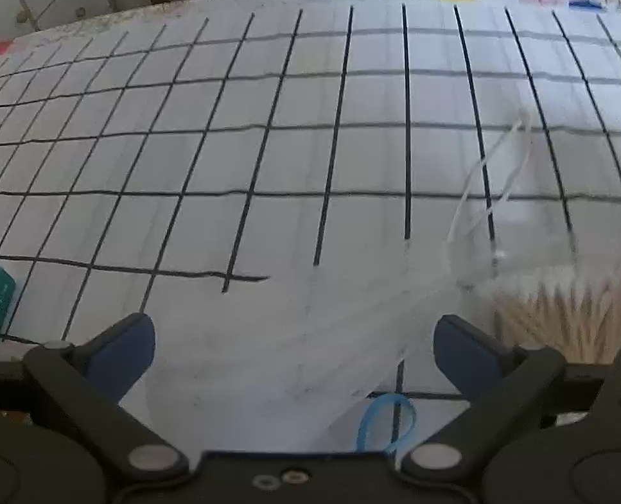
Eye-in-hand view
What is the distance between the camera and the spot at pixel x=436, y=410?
roughly 16.6 centimeters
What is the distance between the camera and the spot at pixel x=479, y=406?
roughly 7.2 centimeters
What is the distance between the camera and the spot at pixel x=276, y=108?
roughly 27.2 centimeters
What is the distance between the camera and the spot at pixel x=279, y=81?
roughly 28.6 centimeters
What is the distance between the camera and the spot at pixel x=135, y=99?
roughly 30.1 centimeters
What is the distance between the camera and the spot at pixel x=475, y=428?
roughly 6.5 centimeters
